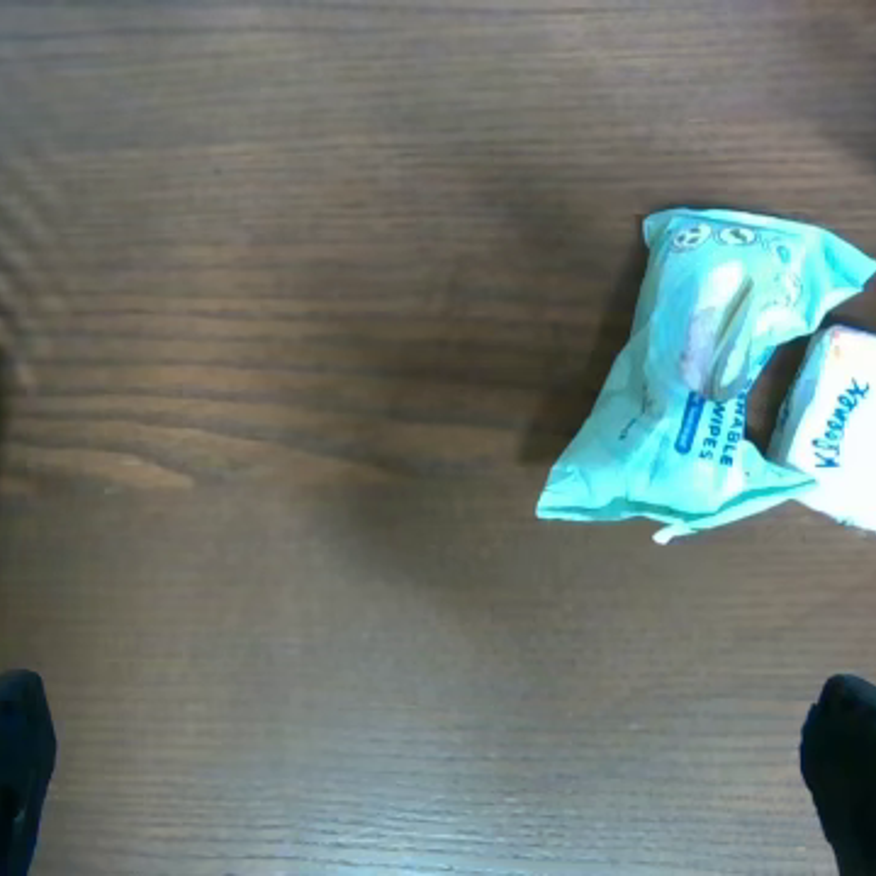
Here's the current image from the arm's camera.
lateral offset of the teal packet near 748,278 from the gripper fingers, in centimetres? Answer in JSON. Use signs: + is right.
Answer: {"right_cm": 10.0}
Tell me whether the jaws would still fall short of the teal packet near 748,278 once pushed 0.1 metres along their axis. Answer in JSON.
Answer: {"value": true}
